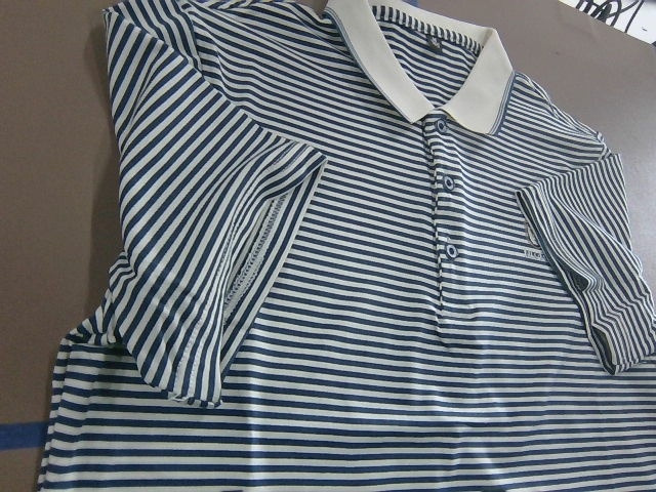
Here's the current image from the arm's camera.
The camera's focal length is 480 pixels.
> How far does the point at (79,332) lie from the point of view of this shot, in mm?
211 mm
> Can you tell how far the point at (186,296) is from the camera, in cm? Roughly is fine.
23 cm
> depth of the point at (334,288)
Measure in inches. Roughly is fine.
11 in
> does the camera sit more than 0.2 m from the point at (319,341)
yes
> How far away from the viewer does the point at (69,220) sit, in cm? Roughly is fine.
23 cm
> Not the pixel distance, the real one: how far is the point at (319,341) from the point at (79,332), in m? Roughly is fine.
0.12 m
